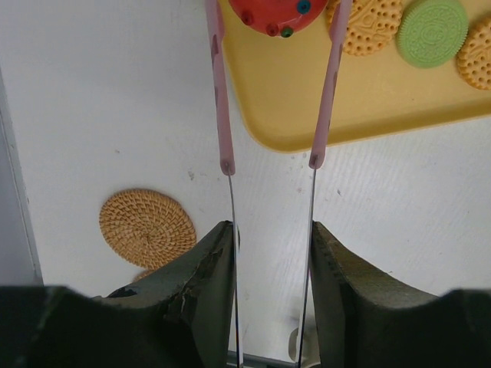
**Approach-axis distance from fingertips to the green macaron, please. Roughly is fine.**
0.14 metres

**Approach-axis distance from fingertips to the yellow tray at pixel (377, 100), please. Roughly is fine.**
0.13 metres

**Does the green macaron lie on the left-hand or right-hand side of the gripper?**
Right

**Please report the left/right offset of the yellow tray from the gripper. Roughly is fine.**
0.08 metres right

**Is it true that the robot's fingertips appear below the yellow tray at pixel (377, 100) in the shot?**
Yes

